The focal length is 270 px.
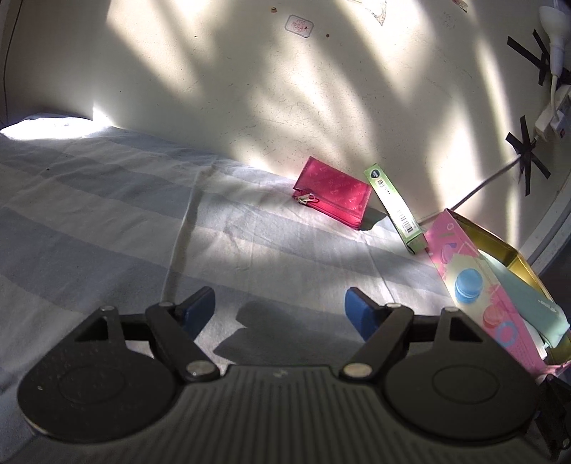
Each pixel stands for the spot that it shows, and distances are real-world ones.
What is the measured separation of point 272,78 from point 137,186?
218 mm

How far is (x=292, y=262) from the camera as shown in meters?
0.24

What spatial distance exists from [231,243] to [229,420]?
0.20m

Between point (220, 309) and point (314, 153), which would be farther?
point (314, 153)

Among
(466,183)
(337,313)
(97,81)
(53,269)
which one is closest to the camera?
(53,269)

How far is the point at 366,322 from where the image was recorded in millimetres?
113

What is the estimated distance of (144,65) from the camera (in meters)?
0.29

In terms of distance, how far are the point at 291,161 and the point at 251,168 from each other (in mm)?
62

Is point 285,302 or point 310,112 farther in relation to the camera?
point 310,112

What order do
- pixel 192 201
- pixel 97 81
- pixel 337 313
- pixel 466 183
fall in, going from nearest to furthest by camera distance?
1. pixel 337 313
2. pixel 192 201
3. pixel 97 81
4. pixel 466 183

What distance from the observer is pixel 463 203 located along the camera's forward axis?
0.43m

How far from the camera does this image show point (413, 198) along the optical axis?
0.43 m

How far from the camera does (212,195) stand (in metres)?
0.28

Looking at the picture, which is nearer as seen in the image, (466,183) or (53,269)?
(53,269)

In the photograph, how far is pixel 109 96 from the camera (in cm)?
31.1

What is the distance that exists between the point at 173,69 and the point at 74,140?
0.17 metres

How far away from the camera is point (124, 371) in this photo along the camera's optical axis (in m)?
0.05

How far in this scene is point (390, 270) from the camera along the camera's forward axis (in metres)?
0.29

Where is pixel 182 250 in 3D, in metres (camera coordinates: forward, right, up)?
(0.204, -0.077, -0.017)

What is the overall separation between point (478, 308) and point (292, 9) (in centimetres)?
43.6

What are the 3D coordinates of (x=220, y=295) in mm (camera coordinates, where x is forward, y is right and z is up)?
(186, -42, -48)

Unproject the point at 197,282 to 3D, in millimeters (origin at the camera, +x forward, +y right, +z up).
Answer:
(187, -59, -39)

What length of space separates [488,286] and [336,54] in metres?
0.35
